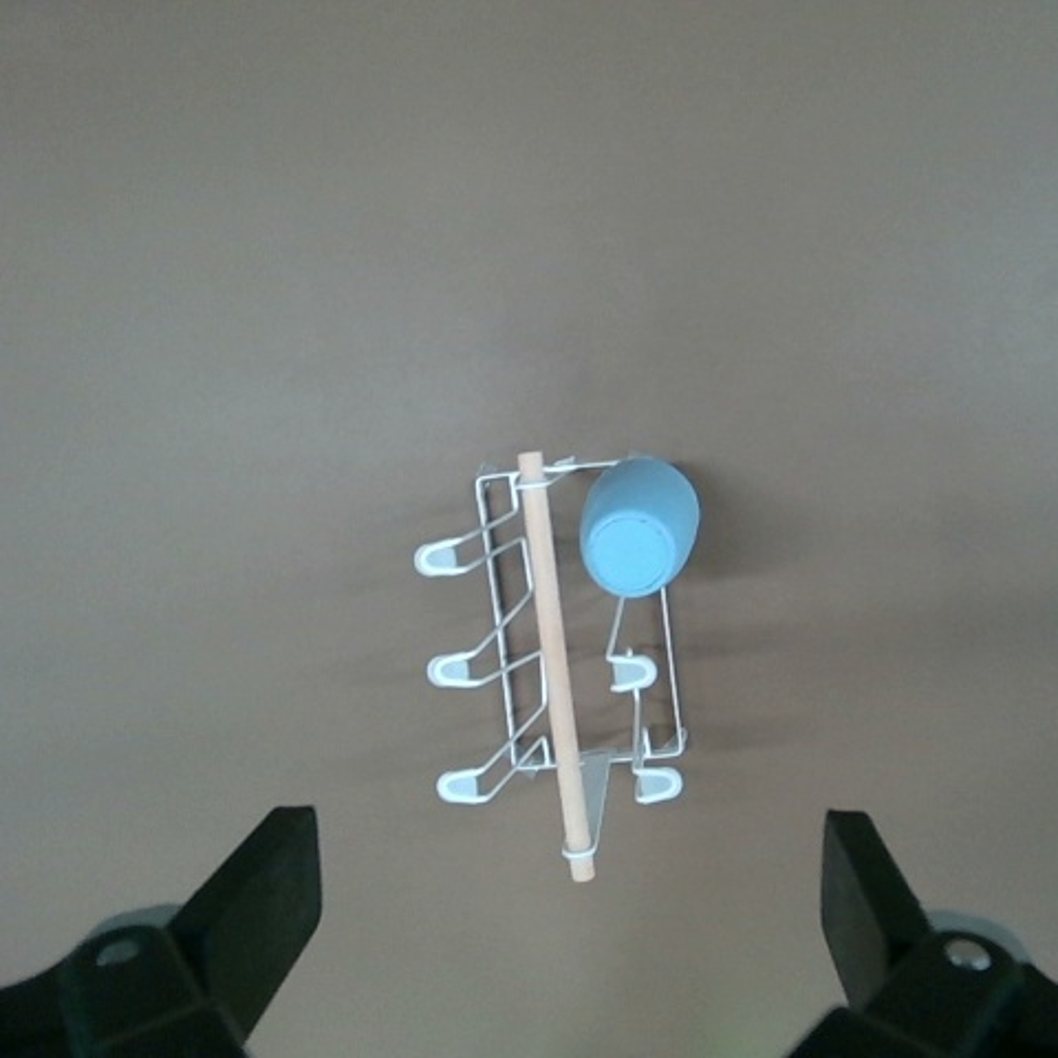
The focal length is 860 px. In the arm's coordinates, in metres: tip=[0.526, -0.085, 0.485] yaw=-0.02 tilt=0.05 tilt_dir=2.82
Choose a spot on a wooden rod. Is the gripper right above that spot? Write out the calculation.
Wooden rod: pixel (532, 463)
Where the gripper would land: (642, 573)
Error right in the picture ~ -0.054 m
Error up in the picture ~ 0.081 m
Picture right, in the arm's axes = (cos(yaw), sin(yaw)) = (cos(-0.02), sin(-0.02)) = (1.000, -0.020)
Picture up, in the arm's axes = (-sin(yaw), cos(yaw)) = (0.020, 1.000)
Move = error right * picture right + error up * picture up = -0.054 * (1.000, -0.020) + 0.081 * (0.020, 1.000) = (-0.052, 0.082) m
Target = tip + move = (0.526, -0.085) + (-0.052, 0.082) = (0.474, -0.003) m
Distance to move = sqrt((-0.052)**2 + 0.082**2) = 0.097 m
Lined up (within 0.02 m)? 0.097 >= 0.02, so no
